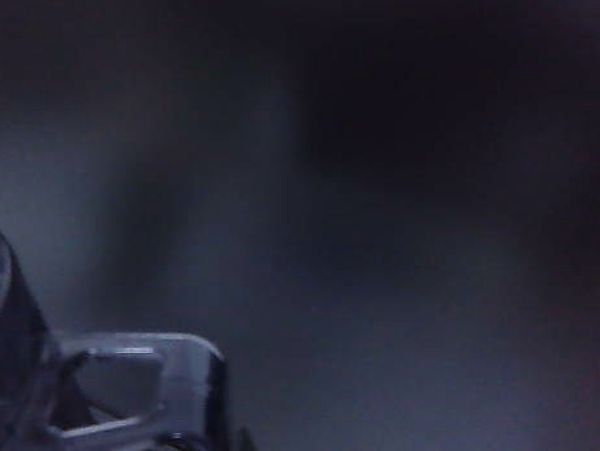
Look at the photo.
How far is the spot at pixel (304,382) from me, looking through this camera, in centimeters? No need to be exact. Spell it out. Twenty-nine centimetres.
distance the spot at pixel (304,382) and the spot at pixel (466,436)
Answer in centimeters. No need to be exact. Spell it out. Eight centimetres.
depth of the spot at pixel (196,80)
Answer in centimeters. No need to be exact. Spell it out. Twenty-three centimetres.
